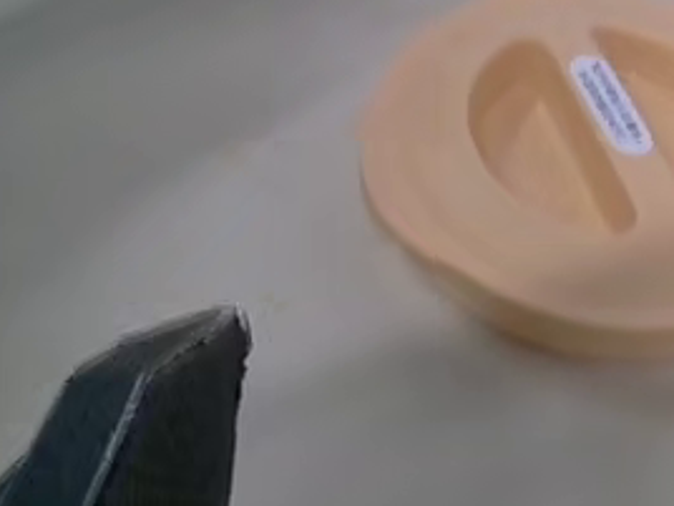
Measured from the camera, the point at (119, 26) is 32.5cm away.
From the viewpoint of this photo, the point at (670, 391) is 25.2cm away.
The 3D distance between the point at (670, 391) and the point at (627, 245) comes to 4.0cm.
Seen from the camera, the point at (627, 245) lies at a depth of 25.4cm.
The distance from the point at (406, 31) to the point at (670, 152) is 9.8cm.
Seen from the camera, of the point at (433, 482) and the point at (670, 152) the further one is the point at (670, 152).
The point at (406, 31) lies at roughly 32.9cm from the camera.
